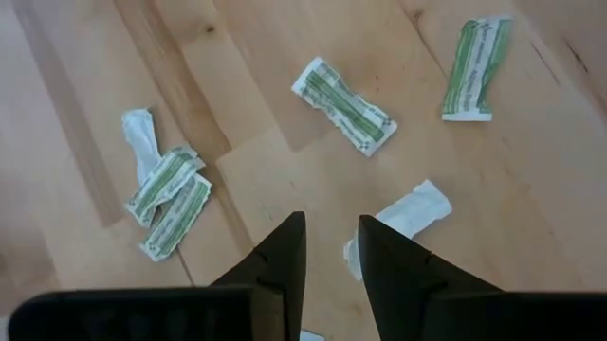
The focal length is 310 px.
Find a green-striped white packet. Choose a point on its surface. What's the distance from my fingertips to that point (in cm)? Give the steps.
Where the fingertips would meet: pixel (334, 227), depth ≈ 11.0 cm
Green-striped white packet: pixel (365, 124), depth ≈ 16.1 cm
Ahead = object depth − fingertip depth = 16.1 − 11.0 = 5.1 cm
Right of the fingertips ≈ 2.1 cm
Down from the fingertips ≈ -4.5 cm
Distance = √(ahead² + right² + down²) = √(5.1² + 2.1² + (-4.5)²) = 7.1 cm
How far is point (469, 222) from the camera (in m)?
0.15
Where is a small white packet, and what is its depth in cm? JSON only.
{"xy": [422, 207], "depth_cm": 15.2}
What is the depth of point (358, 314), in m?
0.16
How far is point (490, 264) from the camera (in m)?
0.14
